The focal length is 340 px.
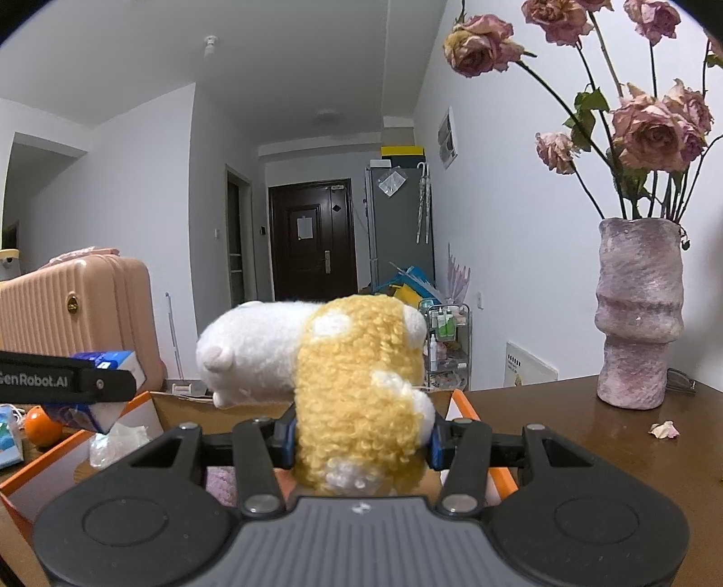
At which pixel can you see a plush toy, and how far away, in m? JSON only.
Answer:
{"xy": [357, 384], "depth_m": 0.110}

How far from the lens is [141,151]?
2.208 m

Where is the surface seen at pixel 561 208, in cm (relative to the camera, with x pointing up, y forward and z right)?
(34.9, 82.5, 58.9)

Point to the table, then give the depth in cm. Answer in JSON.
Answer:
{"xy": [565, 420], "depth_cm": 33.7}

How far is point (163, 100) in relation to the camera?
212.2 cm

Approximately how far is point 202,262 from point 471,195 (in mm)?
2205

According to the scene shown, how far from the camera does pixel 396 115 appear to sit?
3.119 metres

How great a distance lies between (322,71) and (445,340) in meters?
2.551

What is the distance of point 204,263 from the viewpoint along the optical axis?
8.864 ft

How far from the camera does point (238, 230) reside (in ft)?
12.240

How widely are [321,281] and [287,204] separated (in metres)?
1.217

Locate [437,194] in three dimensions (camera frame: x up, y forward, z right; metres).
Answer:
(1.047, 2.498, 0.594)

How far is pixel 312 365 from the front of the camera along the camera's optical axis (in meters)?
0.123

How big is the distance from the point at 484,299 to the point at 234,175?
3058 mm

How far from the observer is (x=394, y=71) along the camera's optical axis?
87.91 inches

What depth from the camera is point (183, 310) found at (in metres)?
2.491

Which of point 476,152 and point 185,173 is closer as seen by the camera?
point 476,152

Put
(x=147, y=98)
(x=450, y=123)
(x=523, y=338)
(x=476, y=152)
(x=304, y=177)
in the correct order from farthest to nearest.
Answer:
1. (x=304, y=177)
2. (x=147, y=98)
3. (x=450, y=123)
4. (x=476, y=152)
5. (x=523, y=338)

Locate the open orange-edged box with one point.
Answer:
(145, 400)

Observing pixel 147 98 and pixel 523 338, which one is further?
pixel 147 98
